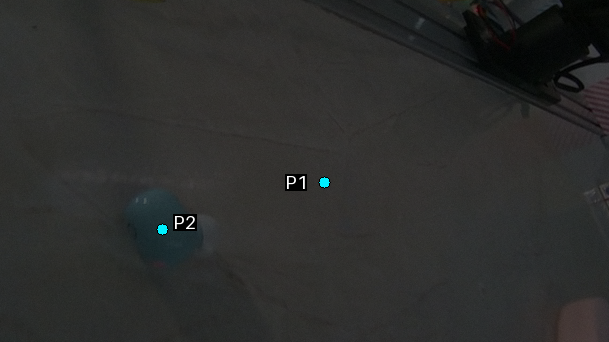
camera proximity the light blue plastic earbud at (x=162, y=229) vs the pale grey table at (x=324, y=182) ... the light blue plastic earbud
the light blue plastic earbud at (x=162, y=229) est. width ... 2.1 cm
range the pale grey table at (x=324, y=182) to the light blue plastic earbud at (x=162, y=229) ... 8.0 cm
